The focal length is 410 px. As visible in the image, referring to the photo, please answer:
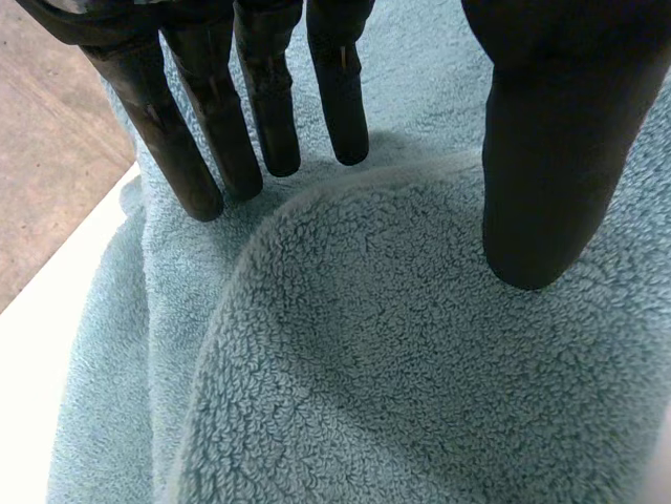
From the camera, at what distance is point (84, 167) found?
1.945ft

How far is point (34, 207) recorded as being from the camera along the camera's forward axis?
559 mm

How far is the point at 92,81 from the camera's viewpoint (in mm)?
585

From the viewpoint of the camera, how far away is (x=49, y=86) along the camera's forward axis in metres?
0.554

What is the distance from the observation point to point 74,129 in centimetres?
57.9

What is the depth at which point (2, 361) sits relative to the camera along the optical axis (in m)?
0.433

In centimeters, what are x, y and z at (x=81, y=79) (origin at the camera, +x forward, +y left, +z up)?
(57.6, 36.0, 24.9)

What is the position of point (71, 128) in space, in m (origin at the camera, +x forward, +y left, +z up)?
(0.576, 0.374, 0.179)

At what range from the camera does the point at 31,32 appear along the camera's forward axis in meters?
0.534

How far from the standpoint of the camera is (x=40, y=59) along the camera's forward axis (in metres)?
0.543

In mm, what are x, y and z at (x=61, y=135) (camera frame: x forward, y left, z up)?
(569, 384, 167)

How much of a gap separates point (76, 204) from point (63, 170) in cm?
4.9

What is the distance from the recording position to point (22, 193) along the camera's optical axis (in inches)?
21.62
